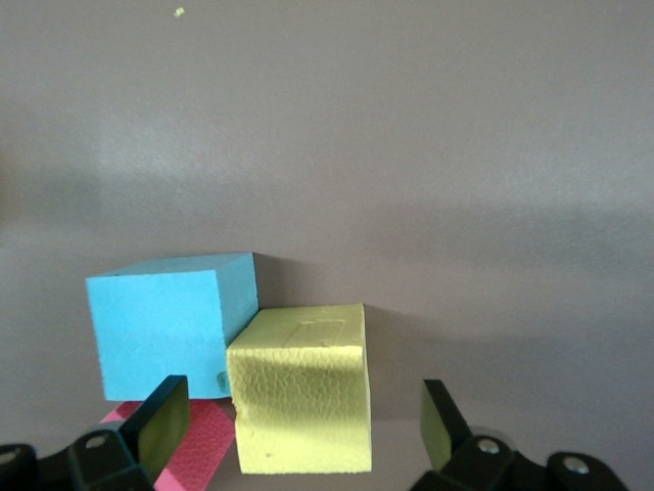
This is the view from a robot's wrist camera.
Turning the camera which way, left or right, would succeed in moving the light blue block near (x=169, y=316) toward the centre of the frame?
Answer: left
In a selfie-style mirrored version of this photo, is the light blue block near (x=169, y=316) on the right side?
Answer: yes
